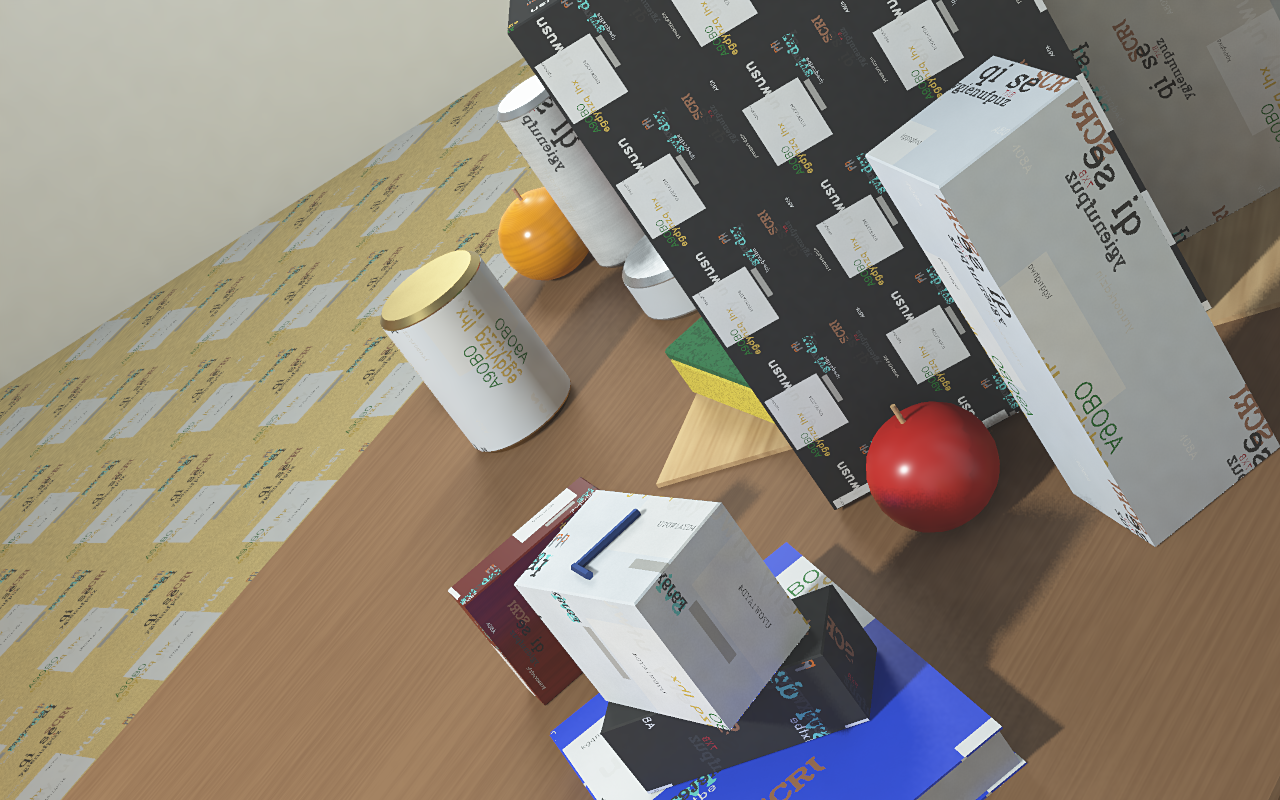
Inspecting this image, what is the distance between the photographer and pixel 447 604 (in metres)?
1.191

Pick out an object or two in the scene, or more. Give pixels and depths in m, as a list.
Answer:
- box (666,607): 0.812 m

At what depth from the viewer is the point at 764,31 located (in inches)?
35.97

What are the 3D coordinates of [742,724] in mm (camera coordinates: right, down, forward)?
(42, 134, 869)

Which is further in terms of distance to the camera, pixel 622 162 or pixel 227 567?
pixel 227 567

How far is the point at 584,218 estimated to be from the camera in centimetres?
140.9

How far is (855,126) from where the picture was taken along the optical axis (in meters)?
0.936

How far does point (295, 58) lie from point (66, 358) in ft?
2.836

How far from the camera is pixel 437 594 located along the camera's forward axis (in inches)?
47.53

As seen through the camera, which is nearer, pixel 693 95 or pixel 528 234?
pixel 693 95

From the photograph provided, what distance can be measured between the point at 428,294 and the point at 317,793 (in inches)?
12.51

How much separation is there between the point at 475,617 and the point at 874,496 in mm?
206

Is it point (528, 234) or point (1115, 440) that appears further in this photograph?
point (528, 234)

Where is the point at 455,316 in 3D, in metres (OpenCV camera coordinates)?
(-0.110, -0.050, 1.255)

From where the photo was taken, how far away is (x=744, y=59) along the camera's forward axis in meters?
0.920

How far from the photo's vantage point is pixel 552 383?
1298 millimetres

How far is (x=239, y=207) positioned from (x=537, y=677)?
374.9 cm

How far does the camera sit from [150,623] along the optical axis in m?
3.273
